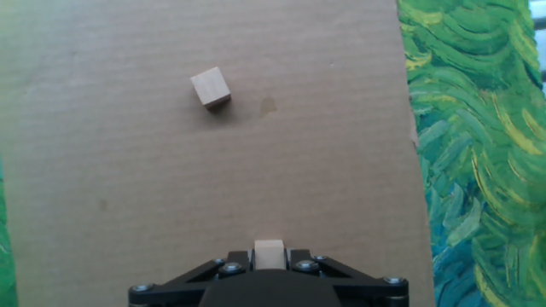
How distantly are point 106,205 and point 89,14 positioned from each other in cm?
13.0

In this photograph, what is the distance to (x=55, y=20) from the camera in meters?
0.262

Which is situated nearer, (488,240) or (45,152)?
(45,152)

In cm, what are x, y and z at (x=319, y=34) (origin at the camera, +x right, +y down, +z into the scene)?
(3.1, -8.2, 27.5)

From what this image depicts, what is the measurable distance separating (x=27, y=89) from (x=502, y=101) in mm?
339

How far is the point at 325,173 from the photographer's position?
0.274 m

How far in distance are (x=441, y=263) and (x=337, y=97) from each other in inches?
5.71

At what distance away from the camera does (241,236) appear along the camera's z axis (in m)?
0.269

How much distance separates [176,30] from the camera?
26.7 cm

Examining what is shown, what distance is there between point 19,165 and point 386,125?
0.255 metres

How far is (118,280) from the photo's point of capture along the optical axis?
26.2 centimetres

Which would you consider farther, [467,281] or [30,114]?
[467,281]

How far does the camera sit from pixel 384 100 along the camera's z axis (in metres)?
0.279

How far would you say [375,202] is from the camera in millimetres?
278

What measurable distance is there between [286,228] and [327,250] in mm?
33

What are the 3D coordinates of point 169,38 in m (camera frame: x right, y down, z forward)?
(-0.073, -0.077, 0.267)

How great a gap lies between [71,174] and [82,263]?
0.060 m

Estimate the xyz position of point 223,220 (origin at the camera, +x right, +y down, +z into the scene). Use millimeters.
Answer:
(-36, 49, 268)

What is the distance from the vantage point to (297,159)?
0.273 m

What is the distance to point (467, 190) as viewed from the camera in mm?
288
